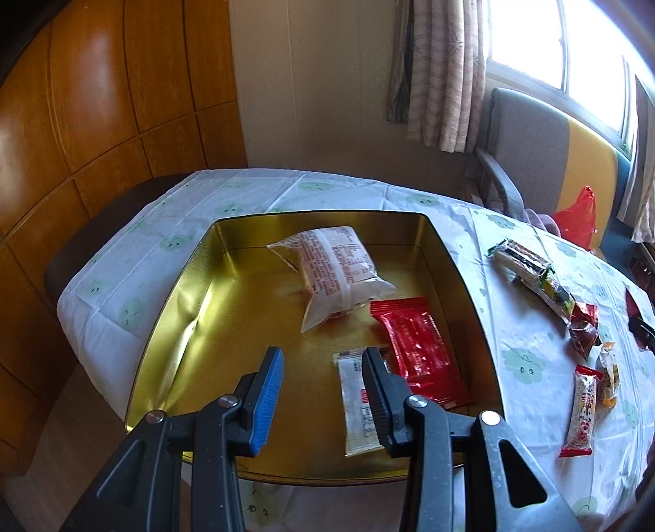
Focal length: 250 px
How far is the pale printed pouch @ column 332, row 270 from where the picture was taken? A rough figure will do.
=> 22 centimeters from the camera.
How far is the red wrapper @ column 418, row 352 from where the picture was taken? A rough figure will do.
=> 20 centimeters from the camera.
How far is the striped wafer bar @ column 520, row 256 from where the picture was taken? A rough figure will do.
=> 27 centimeters from the camera.
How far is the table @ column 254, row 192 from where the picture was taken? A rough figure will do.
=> 47 centimeters from the camera.
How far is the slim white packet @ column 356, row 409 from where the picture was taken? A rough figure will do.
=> 17 centimeters from the camera.
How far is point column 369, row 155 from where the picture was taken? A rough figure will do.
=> 127 centimeters from the camera.
